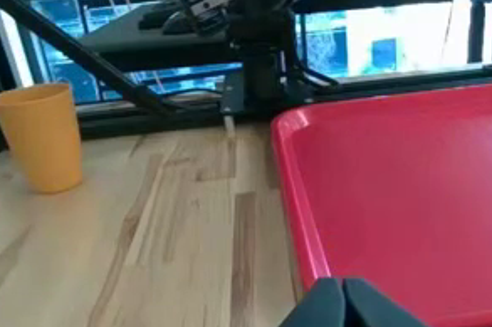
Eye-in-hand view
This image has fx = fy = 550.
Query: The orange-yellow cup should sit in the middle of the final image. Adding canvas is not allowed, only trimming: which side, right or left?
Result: right
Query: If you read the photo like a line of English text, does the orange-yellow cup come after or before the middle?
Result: before
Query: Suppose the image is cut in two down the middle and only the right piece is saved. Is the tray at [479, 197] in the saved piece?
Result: yes
